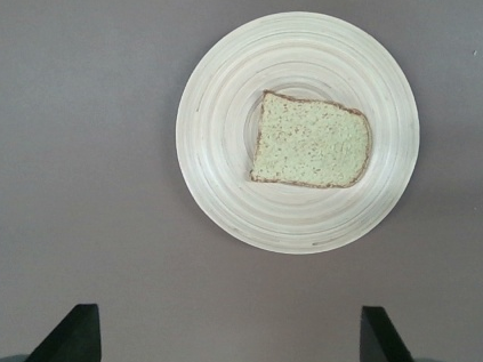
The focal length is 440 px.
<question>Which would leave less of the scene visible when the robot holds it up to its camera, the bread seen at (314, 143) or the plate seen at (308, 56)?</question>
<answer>the plate</answer>
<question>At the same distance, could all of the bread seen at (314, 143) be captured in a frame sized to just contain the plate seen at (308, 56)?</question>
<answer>yes</answer>
